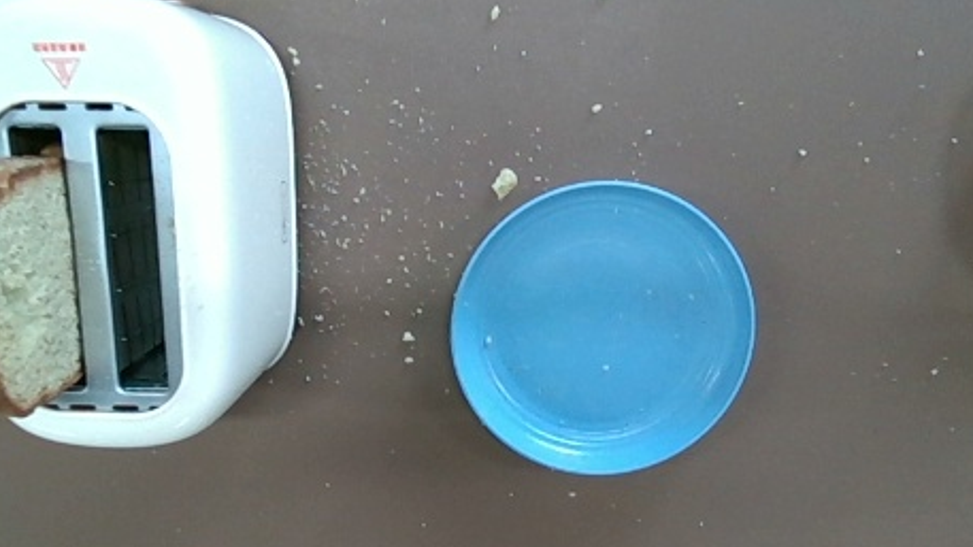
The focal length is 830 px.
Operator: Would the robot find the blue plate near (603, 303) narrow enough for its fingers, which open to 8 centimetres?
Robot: No.
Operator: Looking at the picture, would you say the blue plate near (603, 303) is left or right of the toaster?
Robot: right
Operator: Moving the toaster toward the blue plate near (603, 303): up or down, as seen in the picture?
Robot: down
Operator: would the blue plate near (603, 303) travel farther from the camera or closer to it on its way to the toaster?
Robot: closer
